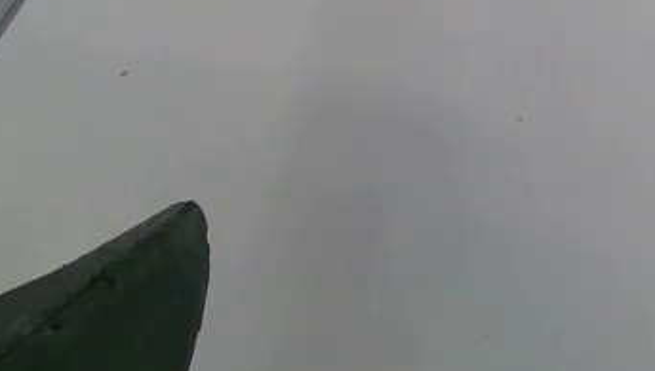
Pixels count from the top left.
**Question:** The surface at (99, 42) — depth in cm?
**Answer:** 30.7

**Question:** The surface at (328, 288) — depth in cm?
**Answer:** 24.9

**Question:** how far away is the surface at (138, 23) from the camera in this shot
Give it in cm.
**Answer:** 30.9

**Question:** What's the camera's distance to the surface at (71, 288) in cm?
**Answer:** 10.9

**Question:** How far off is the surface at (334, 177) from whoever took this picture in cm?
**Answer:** 26.6

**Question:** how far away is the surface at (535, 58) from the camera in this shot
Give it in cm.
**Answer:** 27.7

